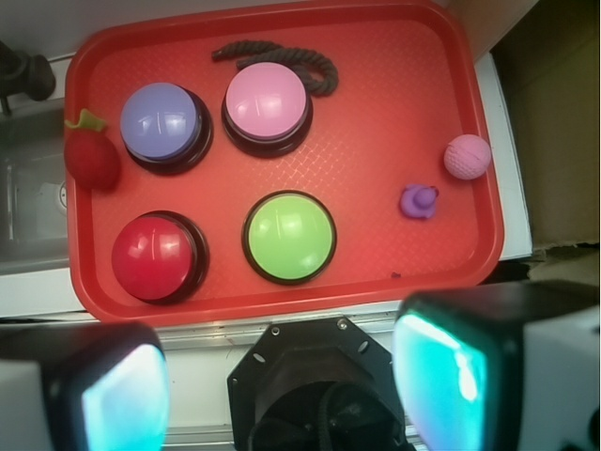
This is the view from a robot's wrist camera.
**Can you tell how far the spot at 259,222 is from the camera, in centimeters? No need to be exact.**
26

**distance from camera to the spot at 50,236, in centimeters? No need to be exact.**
29

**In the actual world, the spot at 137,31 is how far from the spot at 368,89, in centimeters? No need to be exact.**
24

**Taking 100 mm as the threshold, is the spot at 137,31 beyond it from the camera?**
yes

